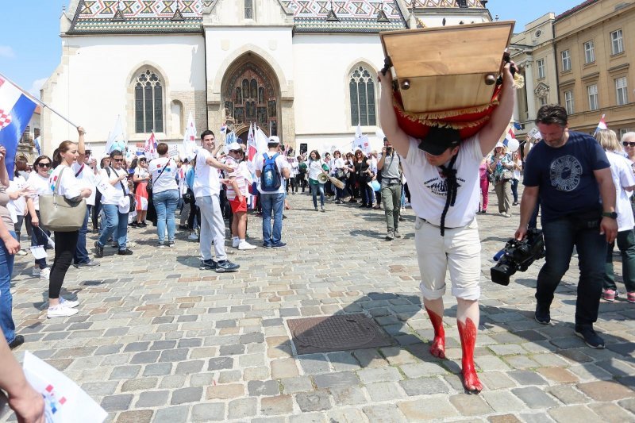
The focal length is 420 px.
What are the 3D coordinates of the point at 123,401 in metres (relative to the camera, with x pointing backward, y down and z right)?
(-2.65, 1.20, -1.22)

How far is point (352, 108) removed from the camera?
2808 centimetres

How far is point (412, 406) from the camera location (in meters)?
2.51

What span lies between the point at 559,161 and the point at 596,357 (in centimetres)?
156

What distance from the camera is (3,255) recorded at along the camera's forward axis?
11.5 feet

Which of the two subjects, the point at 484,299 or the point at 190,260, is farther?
the point at 190,260

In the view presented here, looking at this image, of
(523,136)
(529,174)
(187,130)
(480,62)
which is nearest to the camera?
(480,62)

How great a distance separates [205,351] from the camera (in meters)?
3.40

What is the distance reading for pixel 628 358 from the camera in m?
3.06

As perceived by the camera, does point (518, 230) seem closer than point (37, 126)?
Yes

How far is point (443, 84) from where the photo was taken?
2.40 meters

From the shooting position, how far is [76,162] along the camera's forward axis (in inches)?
268

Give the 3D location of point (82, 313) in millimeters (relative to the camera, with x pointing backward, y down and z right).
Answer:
(-4566, 1099, -2547)

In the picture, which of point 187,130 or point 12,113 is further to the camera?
point 187,130

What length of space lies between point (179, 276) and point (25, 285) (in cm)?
216

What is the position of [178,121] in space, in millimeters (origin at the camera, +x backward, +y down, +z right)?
(-26891, -5766, -8876)

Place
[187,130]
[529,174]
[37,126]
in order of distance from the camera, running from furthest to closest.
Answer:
[37,126] → [187,130] → [529,174]

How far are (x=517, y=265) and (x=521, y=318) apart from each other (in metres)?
0.71

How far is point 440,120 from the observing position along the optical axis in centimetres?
272

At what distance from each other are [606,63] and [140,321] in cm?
3733

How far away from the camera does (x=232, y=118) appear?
27406 millimetres

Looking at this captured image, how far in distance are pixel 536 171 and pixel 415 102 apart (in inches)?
69.0

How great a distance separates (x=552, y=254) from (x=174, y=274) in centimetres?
490
